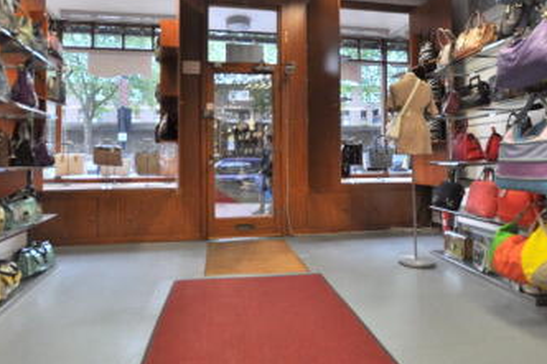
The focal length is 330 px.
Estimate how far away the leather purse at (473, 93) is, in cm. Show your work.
Edge pixels: (475, 75), (475, 107)
Real size ≈ 25.8 cm
Size in the image = 107 − 75 = 32 px
Depth = focal length × real size / size in the image = 330 × 25.8 / 32 = 266.1 cm
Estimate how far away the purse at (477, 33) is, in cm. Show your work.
Edge pixels: (485, 17), (455, 58)
Real size ≈ 41.5 cm
Size in the image = √((485 − 455)² + (58 − 17)²) = 51 px
Depth = focal length × real size / size in the image = 330 × 41.5 / 51 = 268.5 cm
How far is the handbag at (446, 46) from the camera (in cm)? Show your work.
Edge pixels: (444, 28), (446, 68)
Real size ≈ 38.6 cm
Size in the image = √((446 − 444)² + (68 − 28)²) = 40 px
Depth = focal length × real size / size in the image = 330 × 38.6 / 40 = 318.4 cm
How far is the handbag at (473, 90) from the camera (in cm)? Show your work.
Edge pixels: (475, 76), (475, 107)
Real size ≈ 25.5 cm
Size in the image = 107 − 76 = 31 px
Depth = focal length × real size / size in the image = 330 × 25.5 / 31 = 271.5 cm
